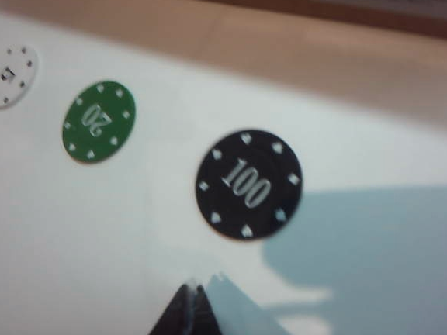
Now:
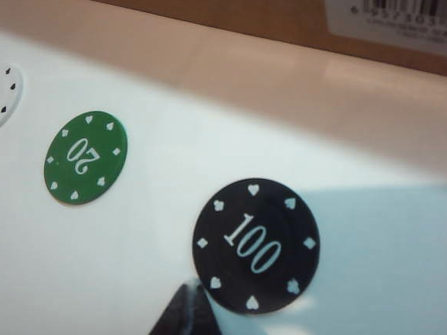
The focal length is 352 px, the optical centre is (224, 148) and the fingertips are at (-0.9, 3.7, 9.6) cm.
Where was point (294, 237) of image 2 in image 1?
[281, 176]
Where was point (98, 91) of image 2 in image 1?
[107, 63]
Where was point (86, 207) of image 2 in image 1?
[102, 163]
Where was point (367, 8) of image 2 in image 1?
out of view
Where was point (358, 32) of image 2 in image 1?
out of view
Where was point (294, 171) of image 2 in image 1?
[281, 121]
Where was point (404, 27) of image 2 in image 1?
out of view
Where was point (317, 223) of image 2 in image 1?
[300, 163]
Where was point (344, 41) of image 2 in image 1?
[320, 5]
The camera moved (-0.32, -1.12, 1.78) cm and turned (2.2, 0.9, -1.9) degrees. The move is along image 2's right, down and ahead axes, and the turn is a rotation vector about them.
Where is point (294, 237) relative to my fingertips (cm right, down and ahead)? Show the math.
In image 1: (281, 176)
Lens distortion: small
With the camera's turn undone = (281, 176) rotated by (-2.2, -0.9, 1.9) degrees = (274, 191)
Shift in y = 191 − 237 = -46 px
Pixels from centre = 191 − 148 = 43 px
Depth = (focal length × move down − pixels from centre × move ahead) / shift = (352 × (-1.12) − 43 × 1.78) / (-46) = (-394.24 − 76.54) / (-46) = -470.78 / (-46) = 10.2 cm
Right of the camera = (x − centre x) × depth / focal length = (294 − 224) × 10.2 / 352 = 2.0 cm
Down from the camera = (y − centre y) × depth / focal length = (237 − 148) × 10.2 / 352 = 2.6 cm
From the fingertips = (right, down, depth) − fingertips = (2.0, 2.6, 10.2) − (-0.9, 3.7, 9.6) = (2.9, -1.1, 0.6) cm
If I closed now, would that point be between the fingertips? maybe
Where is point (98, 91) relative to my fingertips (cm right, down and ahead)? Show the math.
In image 1: (107, 63)
Lens distortion: small
With the camera's turn undone = (107, 63) rotated by (-2.2, -0.9, 1.9) degrees = (105, 73)
Shift in y = 73 − 91 = -18 px
Pixels from centre = 73 − 148 = -75 px
Depth = (focal length × move down − pixels from centre × move ahead) / shift = (352 × (-1.12) − (-75) × 1.78) / (-18) = (-394.24 − (-133.5)) / (-18) = -260.74 / (-18) = 14.5 cm
Right of the camera = (x − centre x) × depth / focal length = (98 − 224) × 14.5 / 352 = -5.2 cm
Down from the camera = (y − centre y) × depth / focal length = (91 − 148) × 14.5 / 352 = -2.3 cm
From the fingertips = (right, down, depth) − fingertips = (-5.2, -2.3, 14.5) − (-0.9, 3.7, 9.6) = (-4.3, -6.0, 4.9) cm
If I closed now, would that point be between the fingertips? no
